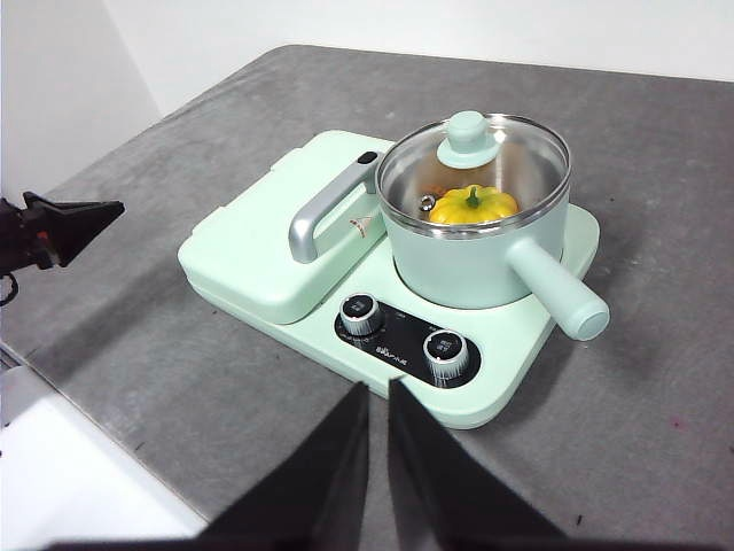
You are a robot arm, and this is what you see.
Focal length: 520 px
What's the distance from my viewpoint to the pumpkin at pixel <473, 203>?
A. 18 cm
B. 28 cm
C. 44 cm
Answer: C. 44 cm
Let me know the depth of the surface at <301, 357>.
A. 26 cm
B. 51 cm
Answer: B. 51 cm
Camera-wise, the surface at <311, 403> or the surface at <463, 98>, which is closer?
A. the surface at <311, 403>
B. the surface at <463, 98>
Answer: A. the surface at <311, 403>
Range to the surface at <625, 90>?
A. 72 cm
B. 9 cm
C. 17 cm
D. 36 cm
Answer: A. 72 cm
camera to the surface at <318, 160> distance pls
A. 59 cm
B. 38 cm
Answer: A. 59 cm
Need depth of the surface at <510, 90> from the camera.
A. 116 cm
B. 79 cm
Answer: B. 79 cm
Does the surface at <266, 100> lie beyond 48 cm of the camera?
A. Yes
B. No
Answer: A. Yes
